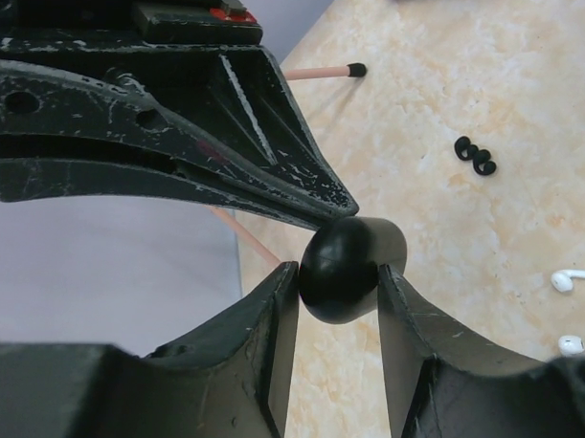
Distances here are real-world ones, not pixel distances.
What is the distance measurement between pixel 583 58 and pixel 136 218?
26.05 inches

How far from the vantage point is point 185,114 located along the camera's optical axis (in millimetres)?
151

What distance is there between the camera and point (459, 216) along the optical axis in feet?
1.365

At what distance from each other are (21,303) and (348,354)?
1.384 ft

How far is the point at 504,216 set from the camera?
37.7cm

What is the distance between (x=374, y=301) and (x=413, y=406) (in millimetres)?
77

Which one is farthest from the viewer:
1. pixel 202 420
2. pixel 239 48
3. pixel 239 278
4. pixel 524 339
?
pixel 239 278

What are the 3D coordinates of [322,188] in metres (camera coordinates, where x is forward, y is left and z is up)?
(0.158, -0.012, 0.012)

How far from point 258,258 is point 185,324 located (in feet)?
0.514

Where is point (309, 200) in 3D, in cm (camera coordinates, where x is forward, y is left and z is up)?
(15.4, -0.7, 0.7)

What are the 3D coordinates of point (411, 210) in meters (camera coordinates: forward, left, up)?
(0.468, -0.138, 0.009)

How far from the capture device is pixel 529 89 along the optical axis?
0.382m

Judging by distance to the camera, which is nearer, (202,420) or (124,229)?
(202,420)

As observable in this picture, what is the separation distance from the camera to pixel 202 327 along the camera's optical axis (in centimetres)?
9.1

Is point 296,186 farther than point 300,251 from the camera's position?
No

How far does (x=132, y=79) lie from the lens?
135mm

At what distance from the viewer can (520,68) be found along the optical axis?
394 millimetres

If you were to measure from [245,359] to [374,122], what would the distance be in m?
0.519

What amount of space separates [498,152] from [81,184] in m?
0.375

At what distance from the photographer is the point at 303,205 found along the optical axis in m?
0.154

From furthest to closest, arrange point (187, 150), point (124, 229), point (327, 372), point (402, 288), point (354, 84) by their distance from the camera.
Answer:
point (124, 229), point (354, 84), point (327, 372), point (187, 150), point (402, 288)

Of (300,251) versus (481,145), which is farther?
(300,251)

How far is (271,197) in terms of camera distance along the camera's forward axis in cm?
15.4
